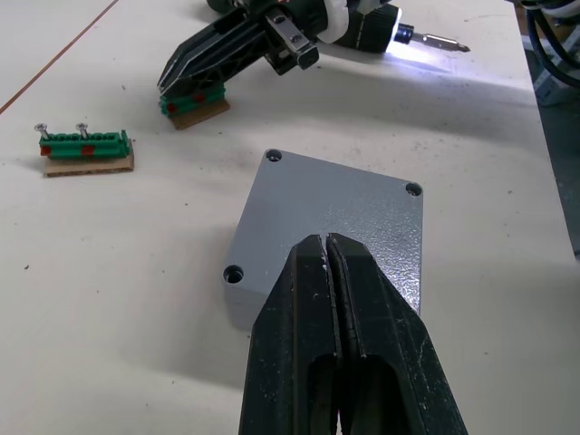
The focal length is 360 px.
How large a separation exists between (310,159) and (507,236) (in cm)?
14.4

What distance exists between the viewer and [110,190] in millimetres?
210

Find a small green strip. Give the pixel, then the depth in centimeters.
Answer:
(196, 101), 23.5 centimeters

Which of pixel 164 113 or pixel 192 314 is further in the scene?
pixel 164 113

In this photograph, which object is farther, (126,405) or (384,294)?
(126,405)

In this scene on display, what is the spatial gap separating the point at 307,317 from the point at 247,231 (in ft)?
0.272

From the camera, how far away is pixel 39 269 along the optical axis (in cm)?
17.9

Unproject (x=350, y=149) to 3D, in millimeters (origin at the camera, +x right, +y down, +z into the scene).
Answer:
(42, -46, 249)

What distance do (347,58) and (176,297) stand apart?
244 mm

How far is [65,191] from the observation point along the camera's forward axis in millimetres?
206

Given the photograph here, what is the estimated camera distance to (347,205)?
15.3cm

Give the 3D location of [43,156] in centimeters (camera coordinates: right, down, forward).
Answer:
(-15.3, -3.7, 21.9)

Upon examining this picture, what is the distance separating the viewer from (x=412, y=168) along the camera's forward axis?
0.805 ft

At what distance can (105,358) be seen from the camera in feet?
0.519

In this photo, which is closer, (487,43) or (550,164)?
(550,164)

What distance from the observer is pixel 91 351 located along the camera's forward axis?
0.159m

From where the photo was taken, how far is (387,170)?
0.791 ft

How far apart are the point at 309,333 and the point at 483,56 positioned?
0.375 m
